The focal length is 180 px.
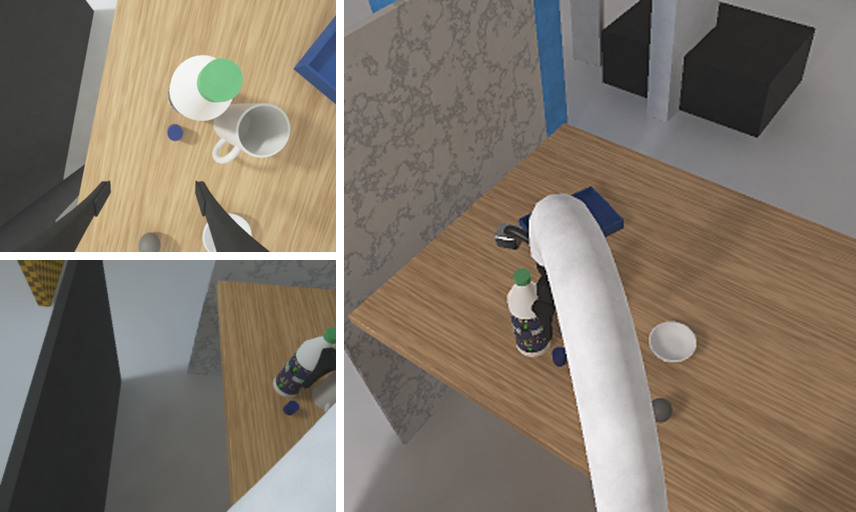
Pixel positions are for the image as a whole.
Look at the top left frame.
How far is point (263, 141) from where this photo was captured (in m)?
0.279

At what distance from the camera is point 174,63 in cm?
33.0

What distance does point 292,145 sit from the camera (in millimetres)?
352

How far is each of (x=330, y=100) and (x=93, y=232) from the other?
0.521 metres

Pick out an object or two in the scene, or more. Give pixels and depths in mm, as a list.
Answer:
- cylinder (174, 132): 317 mm
- mug (253, 130): 323 mm
- bottle (210, 85): 127 mm
- ball (149, 243): 330 mm

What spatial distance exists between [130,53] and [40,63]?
0.544 meters

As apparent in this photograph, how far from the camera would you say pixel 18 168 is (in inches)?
27.20

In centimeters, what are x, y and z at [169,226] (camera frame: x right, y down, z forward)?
(0.3, 19.9, 36.5)

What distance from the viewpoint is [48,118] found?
2.633ft

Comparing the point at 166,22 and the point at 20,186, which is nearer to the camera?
the point at 166,22

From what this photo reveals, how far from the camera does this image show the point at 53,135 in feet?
2.870

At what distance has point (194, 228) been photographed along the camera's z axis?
1.203ft

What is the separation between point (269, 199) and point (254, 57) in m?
0.273

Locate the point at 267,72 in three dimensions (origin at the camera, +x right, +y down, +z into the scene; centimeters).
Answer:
(18.3, -9.7, 33.5)

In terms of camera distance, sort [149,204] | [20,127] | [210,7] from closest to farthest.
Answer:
[210,7]
[149,204]
[20,127]

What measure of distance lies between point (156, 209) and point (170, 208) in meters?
0.027

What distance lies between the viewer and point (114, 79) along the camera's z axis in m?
0.331

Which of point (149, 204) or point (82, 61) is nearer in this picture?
point (149, 204)
